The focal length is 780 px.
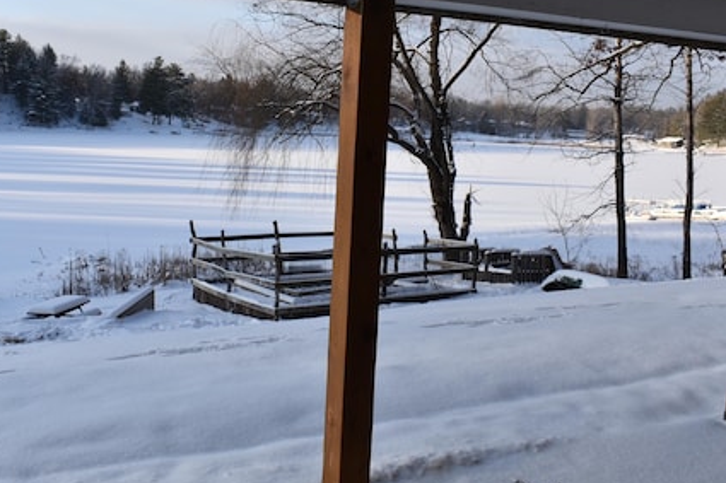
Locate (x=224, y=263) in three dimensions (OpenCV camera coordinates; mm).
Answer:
(-1981, 314, 11040)

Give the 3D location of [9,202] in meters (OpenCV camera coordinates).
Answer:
(-12.21, -1.35, 26.15)

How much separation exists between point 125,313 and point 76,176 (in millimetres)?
28975

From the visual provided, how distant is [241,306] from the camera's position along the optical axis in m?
10.4

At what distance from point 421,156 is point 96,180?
2333cm

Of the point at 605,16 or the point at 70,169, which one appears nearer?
the point at 605,16

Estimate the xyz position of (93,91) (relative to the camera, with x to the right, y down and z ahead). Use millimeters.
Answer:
(-17036, -9483, 47756)

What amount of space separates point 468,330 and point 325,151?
9.67 m

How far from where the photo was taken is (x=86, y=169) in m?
39.4

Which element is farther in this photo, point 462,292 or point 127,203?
point 127,203

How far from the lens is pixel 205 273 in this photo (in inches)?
581

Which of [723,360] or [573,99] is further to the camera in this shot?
[573,99]

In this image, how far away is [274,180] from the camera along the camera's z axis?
48.0 ft

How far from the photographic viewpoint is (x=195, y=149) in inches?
2215

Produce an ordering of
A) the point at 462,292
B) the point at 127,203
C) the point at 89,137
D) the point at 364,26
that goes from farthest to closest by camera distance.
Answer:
the point at 89,137 > the point at 127,203 > the point at 462,292 > the point at 364,26

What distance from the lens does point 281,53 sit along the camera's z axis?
14.4 metres

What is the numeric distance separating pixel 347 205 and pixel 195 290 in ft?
30.5

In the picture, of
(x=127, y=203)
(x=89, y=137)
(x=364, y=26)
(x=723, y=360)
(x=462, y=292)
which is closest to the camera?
(x=364, y=26)

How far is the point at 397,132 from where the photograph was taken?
1588 cm

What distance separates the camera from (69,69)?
45928mm

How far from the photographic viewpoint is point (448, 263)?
38.8ft

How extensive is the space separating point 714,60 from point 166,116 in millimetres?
37829

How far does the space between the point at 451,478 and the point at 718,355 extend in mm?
2814
